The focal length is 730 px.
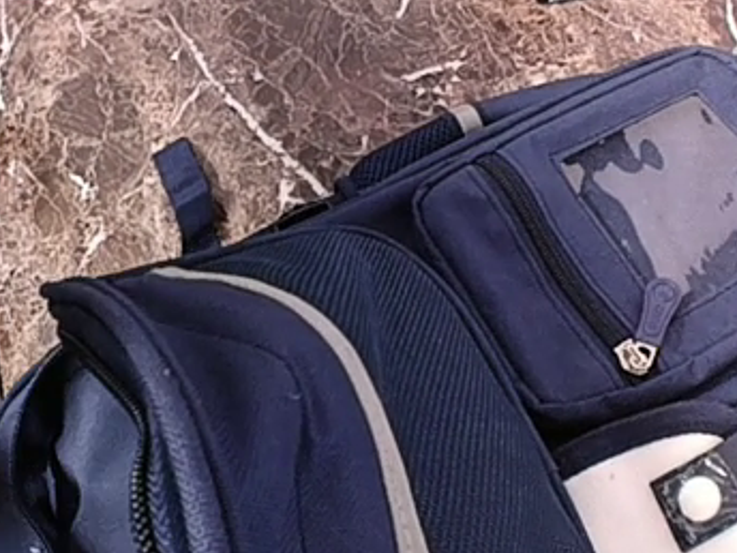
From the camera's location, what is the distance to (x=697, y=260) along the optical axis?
25.8 centimetres

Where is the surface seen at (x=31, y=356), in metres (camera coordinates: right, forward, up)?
(-0.197, 0.397, -0.047)

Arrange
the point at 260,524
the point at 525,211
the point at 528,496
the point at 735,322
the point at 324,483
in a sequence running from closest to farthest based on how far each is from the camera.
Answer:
the point at 260,524
the point at 324,483
the point at 528,496
the point at 735,322
the point at 525,211

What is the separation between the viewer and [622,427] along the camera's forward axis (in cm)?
23.5

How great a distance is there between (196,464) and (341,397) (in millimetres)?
63

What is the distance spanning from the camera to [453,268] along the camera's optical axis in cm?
27.4

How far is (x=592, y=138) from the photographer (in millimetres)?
288

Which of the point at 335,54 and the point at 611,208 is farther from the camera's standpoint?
the point at 335,54

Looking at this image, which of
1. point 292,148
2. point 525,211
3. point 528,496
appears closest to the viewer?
point 528,496

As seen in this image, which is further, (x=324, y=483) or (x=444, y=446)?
(x=444, y=446)

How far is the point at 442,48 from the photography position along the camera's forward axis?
451 millimetres

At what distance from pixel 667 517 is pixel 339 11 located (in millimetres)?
384

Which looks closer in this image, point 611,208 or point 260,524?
point 260,524

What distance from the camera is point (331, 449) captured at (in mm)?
144

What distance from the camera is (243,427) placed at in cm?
11.2

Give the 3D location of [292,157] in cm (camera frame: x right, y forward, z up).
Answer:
(-4.4, 43.2, 7.1)

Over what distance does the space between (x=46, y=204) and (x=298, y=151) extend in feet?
0.566

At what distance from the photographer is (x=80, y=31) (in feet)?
1.716

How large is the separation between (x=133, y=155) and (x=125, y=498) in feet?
0.946

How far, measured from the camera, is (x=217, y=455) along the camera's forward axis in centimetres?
9.7

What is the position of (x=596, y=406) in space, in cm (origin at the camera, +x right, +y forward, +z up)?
(7.8, 23.8, -4.2)

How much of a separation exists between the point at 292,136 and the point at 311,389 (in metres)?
0.311

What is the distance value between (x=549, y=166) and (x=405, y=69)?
0.619ft
